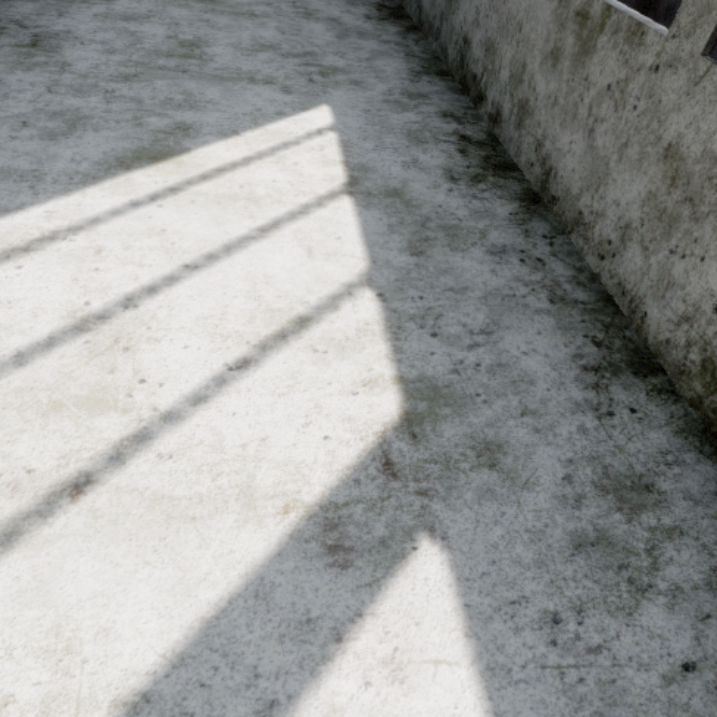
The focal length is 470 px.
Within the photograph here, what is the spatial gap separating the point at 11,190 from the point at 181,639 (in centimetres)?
207

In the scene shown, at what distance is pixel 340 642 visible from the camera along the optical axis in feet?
3.27

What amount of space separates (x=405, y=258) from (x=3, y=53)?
3.03m

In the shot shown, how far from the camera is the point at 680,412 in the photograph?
4.93ft

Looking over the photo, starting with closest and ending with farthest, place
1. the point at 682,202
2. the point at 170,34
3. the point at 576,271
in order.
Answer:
the point at 682,202, the point at 576,271, the point at 170,34

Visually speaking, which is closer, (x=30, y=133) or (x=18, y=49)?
(x=30, y=133)

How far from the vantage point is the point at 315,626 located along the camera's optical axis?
3.34ft

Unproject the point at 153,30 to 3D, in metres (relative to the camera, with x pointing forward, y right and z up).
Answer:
(3.86, -1.48, 2.39)

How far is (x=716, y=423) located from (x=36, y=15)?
499 centimetres

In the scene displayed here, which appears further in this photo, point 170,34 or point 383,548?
point 170,34

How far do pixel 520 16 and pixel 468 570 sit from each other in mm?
2887

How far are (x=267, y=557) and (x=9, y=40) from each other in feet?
13.0

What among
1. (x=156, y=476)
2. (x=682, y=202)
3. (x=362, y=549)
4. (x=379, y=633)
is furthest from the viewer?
(x=682, y=202)

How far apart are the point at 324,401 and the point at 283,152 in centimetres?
170

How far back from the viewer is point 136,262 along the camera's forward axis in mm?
1907

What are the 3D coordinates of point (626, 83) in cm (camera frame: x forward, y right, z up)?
(183, 104, 105)

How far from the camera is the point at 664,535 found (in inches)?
46.9

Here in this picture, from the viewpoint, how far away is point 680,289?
61.7 inches

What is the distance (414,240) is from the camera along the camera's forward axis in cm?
213

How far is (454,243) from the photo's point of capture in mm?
2137

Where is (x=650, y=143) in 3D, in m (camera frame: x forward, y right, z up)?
(1.71, 1.07, 0.78)

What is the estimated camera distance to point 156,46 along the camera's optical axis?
11.9 feet
